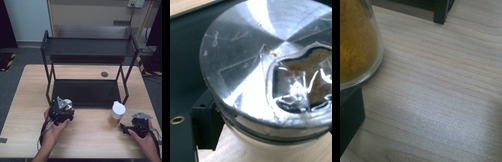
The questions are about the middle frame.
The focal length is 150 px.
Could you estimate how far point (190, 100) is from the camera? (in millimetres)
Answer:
roughly 168 millimetres
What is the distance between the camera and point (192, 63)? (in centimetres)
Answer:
roughly 20 centimetres
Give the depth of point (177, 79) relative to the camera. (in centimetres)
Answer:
roughly 19 centimetres
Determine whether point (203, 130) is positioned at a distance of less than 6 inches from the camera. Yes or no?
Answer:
yes
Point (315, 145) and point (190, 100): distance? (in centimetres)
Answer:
roughly 14 centimetres
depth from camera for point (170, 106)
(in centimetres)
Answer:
roughly 17 centimetres
